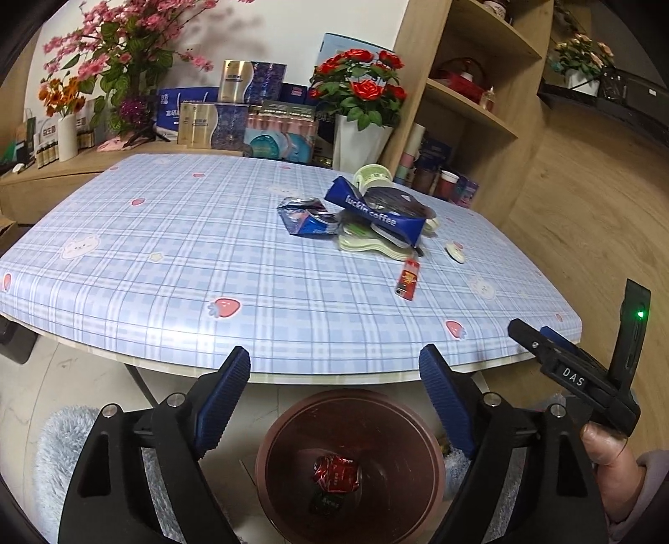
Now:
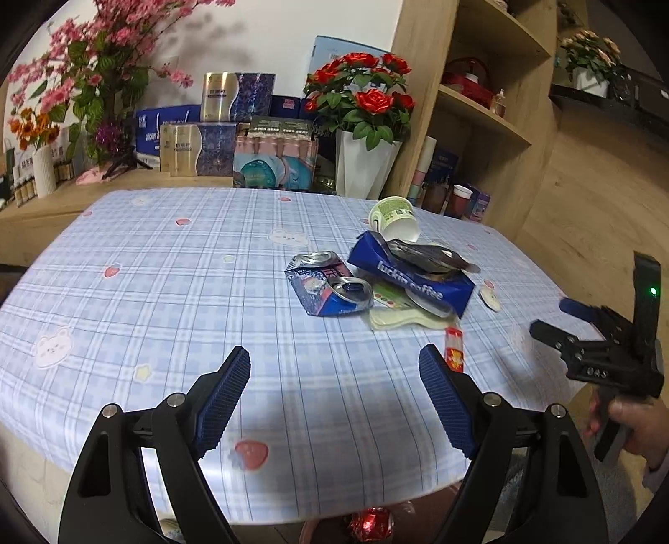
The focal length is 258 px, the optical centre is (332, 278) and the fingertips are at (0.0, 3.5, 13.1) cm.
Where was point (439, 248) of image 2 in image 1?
[399, 191]
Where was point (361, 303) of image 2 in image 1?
[331, 224]
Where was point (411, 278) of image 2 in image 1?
[371, 208]
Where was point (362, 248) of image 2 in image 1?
[336, 188]
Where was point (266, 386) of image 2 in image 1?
[248, 269]
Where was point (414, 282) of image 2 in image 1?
[373, 211]
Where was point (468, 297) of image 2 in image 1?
[420, 229]
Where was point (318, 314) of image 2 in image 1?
[297, 233]
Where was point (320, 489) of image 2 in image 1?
[275, 343]
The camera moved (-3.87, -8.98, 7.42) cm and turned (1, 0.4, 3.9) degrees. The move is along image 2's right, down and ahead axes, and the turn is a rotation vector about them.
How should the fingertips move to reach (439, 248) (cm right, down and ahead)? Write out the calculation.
Match in image 1: (399, 191)
Lens distortion: too large to triangulate
Depth by eye ~ 28.6 cm
Right of the camera ~ 12.7 cm
Down from the camera ~ -3.5 cm
From the fingertips = (right, down, depth) - fingertips = (12.7, -3.5, 28.6) - (0.0, 3.5, 13.1) = (12.7, -7.0, 15.5) cm
Between the fingers? no
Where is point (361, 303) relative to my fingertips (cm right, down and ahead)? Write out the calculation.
Match in image 1: (331, 224)
Lens distortion: small
With the camera's turn undone = (331, 224) rotated by (-1, -0.4, -3.9) degrees = (326, 229)
Parallax in y = 229 - 303 = -74 px
Pixels from centre = 229 - 278 = -49 px
Depth = (focal length * move down - pixels from centre * move ahead) / parallax = (258 * (-8.98) - (-49) * 7.42) / (-74) = (-2316.84 - (-363.58)) / (-74) = -1953.26 / (-74) = 26.4 cm
Right of the camera = (x - centre x) * depth / focal length = (361 - 332) * 26.4 / 258 = 3.0 cm
Down from the camera = (y - centre y) * depth / focal length = (303 - 278) * 26.4 / 258 = 2.6 cm
From the fingertips = (right, down, depth) - fingertips = (3.0, 2.6, 26.4) - (0.0, 3.5, 13.1) = (3.0, -0.9, 13.3) cm
Between the fingers? no
